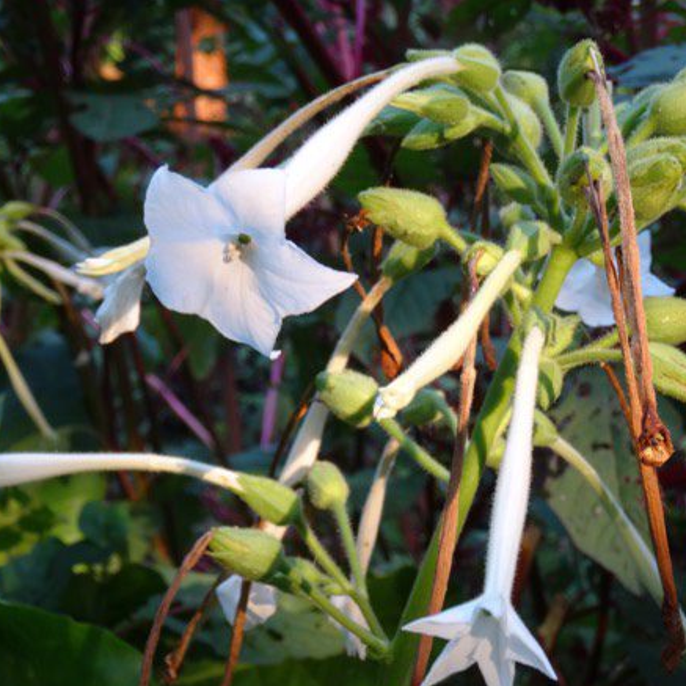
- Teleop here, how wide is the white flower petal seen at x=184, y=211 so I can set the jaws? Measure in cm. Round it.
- The real-world width of the white flower petal seen at x=184, y=211 is close to 2 cm.
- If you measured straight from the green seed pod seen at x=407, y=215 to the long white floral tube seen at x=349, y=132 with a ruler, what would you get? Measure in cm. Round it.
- The distance of the green seed pod seen at x=407, y=215 from the long white floral tube seen at x=349, y=132 is about 3 cm.
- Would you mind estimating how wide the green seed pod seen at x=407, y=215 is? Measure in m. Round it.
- A gripper closing on the green seed pod seen at x=407, y=215 needs an opening of about 0.01 m.
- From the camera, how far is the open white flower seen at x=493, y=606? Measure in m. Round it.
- The open white flower seen at x=493, y=606 appears at a camera distance of 0.30 m.
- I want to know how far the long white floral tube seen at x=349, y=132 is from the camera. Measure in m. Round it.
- The long white floral tube seen at x=349, y=132 appears at a camera distance of 0.35 m.
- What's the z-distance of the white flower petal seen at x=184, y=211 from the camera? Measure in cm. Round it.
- The camera sees the white flower petal seen at x=184, y=211 at a depth of 33 cm.
